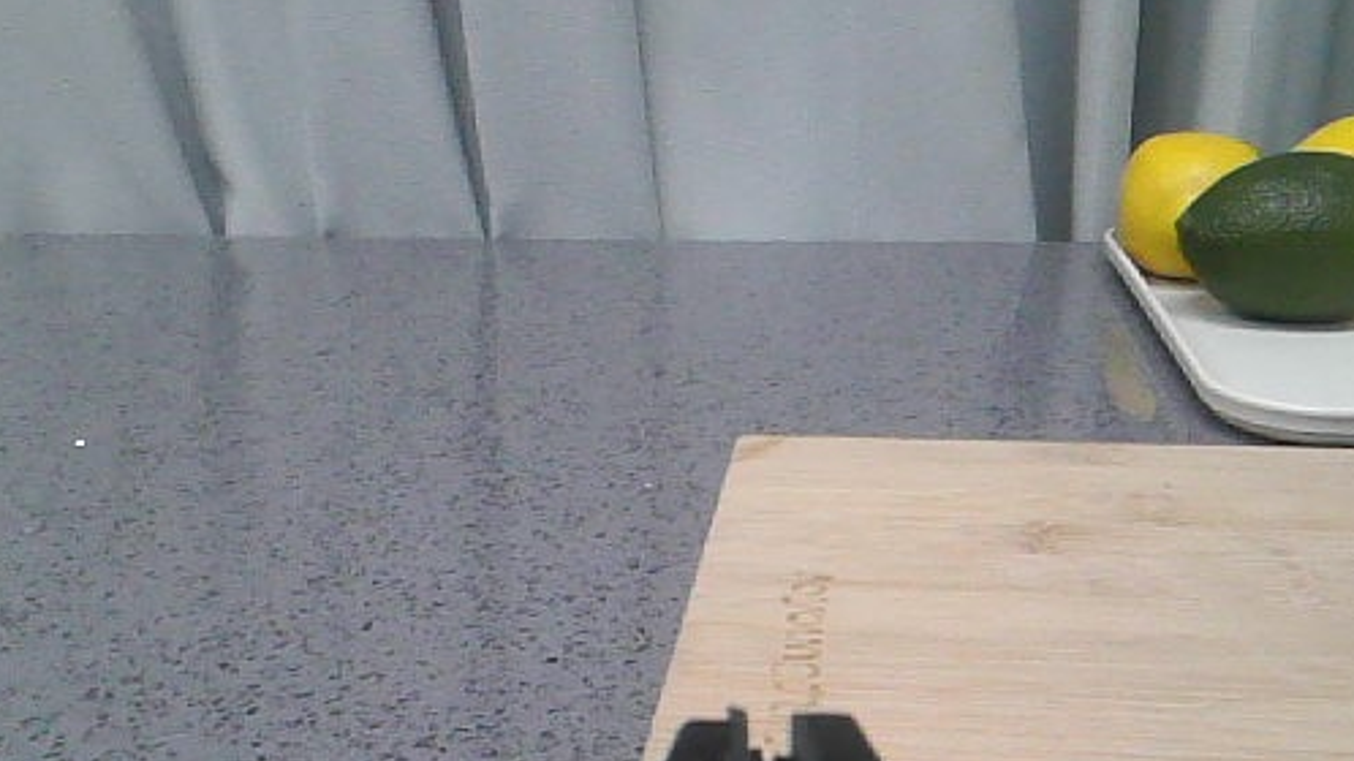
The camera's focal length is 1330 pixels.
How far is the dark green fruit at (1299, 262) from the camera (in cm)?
49.6
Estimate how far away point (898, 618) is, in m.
0.286
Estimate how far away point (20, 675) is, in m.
0.301
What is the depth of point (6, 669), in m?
0.304
